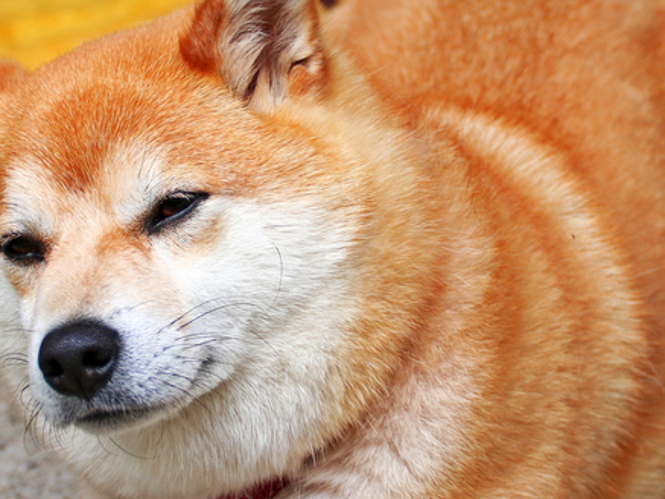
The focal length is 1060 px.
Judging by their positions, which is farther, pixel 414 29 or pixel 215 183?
pixel 414 29

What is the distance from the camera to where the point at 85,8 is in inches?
168

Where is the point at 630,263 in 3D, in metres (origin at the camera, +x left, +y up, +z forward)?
(-0.61, -0.03, 2.19)

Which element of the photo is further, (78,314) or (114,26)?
(114,26)

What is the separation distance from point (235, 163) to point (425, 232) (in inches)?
13.3

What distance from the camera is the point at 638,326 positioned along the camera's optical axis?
7.03 feet

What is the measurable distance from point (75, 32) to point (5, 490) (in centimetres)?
217

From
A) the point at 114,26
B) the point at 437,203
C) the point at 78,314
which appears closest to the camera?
the point at 78,314

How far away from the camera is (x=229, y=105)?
1.76 m

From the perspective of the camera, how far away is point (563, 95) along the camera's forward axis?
7.74 feet

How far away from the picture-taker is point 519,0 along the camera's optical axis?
8.43ft

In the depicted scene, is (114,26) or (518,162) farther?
(114,26)

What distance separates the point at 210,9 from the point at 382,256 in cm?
49

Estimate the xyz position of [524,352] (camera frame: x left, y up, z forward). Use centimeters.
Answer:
(-33, -18, 185)

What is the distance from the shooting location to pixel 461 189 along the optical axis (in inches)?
75.6

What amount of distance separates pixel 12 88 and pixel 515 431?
1090 mm

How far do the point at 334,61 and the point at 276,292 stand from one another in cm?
47

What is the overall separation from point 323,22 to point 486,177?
448mm

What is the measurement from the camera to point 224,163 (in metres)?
1.69

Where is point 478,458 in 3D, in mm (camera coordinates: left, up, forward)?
(-237, -341, 1741)

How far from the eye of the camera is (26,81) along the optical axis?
1921mm

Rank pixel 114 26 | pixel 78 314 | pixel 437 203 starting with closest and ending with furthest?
pixel 78 314 → pixel 437 203 → pixel 114 26

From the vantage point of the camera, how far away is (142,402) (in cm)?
156
